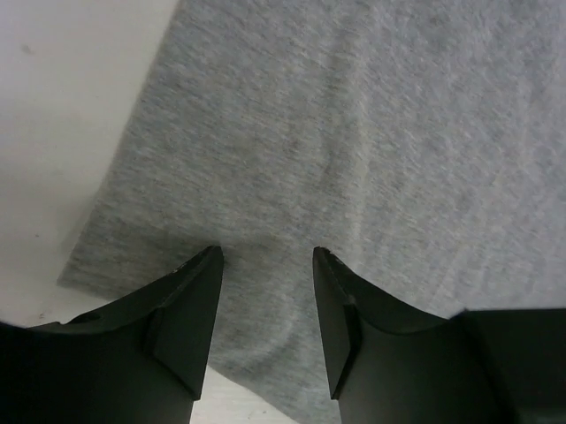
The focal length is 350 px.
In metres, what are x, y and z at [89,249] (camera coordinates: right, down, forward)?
(-0.075, 0.013, 0.137)

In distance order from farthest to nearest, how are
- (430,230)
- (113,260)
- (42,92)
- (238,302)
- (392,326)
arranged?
(430,230) → (238,302) → (113,260) → (42,92) → (392,326)

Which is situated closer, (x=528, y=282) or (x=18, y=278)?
(x=18, y=278)

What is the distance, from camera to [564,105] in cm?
21.8

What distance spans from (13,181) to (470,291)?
256 mm

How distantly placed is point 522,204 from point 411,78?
0.126m

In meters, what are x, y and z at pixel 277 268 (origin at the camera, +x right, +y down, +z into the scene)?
(0.000, 0.026, 0.170)

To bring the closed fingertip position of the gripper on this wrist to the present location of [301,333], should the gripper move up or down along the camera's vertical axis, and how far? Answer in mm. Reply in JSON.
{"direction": "down", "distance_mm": 46}

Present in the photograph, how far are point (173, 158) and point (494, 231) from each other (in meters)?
0.205

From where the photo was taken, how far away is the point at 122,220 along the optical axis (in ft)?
0.456

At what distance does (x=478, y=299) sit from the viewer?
0.233m

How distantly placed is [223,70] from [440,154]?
12.6 cm

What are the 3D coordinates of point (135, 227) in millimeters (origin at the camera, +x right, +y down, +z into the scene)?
(-58, 4, 142)

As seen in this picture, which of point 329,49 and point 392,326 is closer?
point 392,326

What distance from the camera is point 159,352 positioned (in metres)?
0.076

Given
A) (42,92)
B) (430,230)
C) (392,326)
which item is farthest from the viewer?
(430,230)

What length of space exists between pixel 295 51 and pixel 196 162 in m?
0.064

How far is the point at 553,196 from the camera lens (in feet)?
0.776

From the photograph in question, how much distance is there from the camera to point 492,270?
232mm

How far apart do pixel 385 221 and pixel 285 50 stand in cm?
10.0

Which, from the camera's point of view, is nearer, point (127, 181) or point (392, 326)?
point (392, 326)

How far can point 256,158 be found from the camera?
153mm

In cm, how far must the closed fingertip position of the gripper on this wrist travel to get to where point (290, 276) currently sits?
3.0

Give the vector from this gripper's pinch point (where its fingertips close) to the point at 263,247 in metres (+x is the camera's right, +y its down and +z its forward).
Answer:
(-0.001, -0.002, 0.015)

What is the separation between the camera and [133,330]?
6.4cm

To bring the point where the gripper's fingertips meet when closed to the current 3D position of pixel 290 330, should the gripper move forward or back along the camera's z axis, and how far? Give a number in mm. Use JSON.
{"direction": "forward", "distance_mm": 33}

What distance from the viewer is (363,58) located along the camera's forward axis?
16.0 cm
